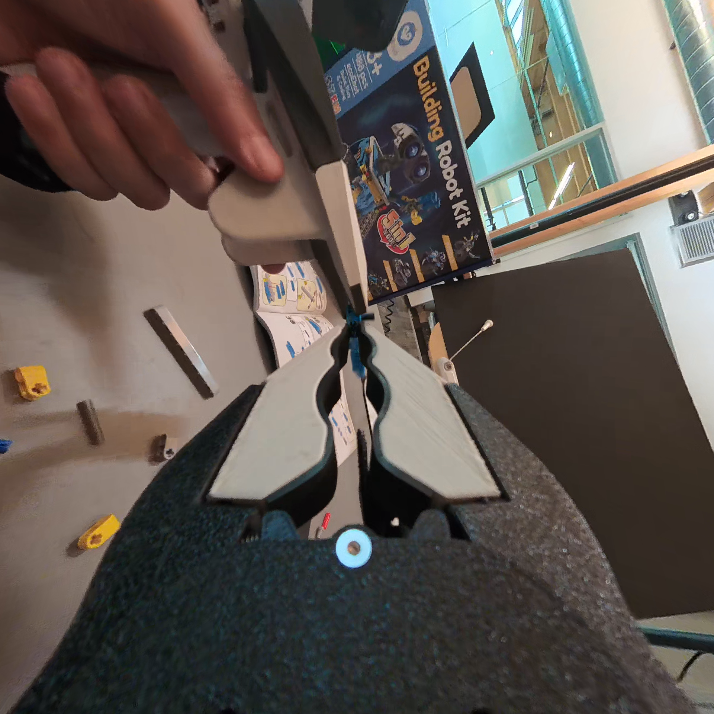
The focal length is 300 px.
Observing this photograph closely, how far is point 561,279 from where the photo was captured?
42.4 cm

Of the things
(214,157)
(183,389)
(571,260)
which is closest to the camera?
(214,157)

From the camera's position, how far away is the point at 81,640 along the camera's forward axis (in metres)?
0.045

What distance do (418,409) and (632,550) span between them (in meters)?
0.455

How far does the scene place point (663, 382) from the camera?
1.262 ft

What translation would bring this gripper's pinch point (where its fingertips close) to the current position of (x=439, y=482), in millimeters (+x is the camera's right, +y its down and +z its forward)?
(19, 43, -86)

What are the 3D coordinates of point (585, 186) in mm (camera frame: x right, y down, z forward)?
(2751, -2056, 3612)

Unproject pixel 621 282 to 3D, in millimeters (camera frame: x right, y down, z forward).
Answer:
(369, -103, 417)

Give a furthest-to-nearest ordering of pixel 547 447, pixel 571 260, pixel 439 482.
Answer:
pixel 571 260
pixel 547 447
pixel 439 482

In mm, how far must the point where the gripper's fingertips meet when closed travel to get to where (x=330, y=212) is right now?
54

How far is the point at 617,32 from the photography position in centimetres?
285.2

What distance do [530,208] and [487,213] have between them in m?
0.586

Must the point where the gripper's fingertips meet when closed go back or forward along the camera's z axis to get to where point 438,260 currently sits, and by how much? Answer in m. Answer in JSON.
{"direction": "forward", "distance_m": 0.260}

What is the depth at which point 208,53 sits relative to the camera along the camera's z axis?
0.106 m

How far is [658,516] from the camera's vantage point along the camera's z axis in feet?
1.162

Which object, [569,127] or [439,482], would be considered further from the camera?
[569,127]

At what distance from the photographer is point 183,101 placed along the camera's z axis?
0.414 feet

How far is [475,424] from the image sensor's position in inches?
3.17

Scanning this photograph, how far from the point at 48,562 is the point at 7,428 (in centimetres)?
6.1

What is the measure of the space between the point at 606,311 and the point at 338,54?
0.497 m

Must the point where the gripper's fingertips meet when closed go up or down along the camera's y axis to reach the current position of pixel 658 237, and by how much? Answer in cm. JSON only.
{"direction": "up", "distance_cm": 119.1}

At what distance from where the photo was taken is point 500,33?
11.520ft

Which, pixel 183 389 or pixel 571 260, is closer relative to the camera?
pixel 183 389

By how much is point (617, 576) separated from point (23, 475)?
1.757 feet

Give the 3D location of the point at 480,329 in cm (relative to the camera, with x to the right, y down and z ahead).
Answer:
(17.1, -3.8, 41.7)

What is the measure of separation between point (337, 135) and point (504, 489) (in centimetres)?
13.4
